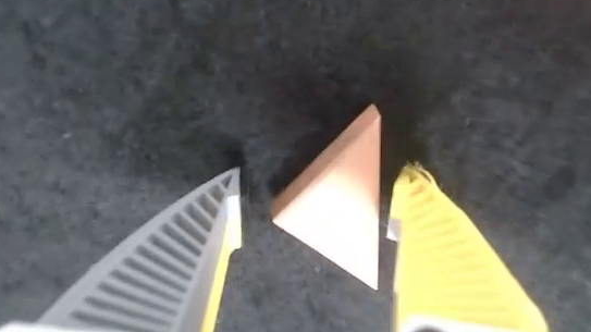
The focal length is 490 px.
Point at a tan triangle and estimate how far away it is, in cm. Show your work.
Position in the image: (337, 201)
Edge pixels: (278, 195), (379, 197)
Size in pixels = √((379 - 278)² + (197 - 195)²) = 101 px
True size ≈ 2.4 cm
Depth = focal length × true size / size in pixels = 490 × 2.4 / 101 = 11.6 cm
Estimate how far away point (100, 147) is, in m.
0.11
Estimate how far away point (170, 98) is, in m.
0.11
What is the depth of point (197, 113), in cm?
10.9
